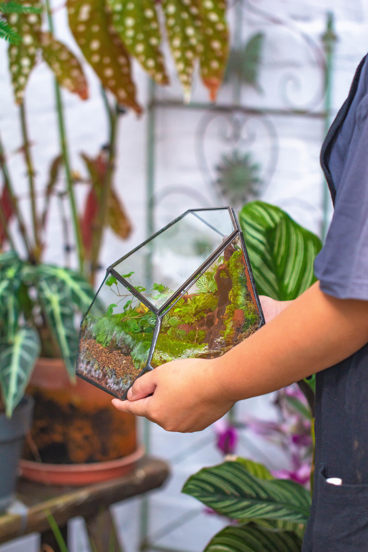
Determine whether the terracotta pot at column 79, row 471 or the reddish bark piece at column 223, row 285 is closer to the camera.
the reddish bark piece

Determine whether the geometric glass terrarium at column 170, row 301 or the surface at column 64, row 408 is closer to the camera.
the geometric glass terrarium at column 170, row 301

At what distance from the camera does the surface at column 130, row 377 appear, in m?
0.785 m

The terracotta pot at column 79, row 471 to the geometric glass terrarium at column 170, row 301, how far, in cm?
75.6 cm

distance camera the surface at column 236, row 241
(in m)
0.787 m

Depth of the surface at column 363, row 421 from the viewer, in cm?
70.4 cm

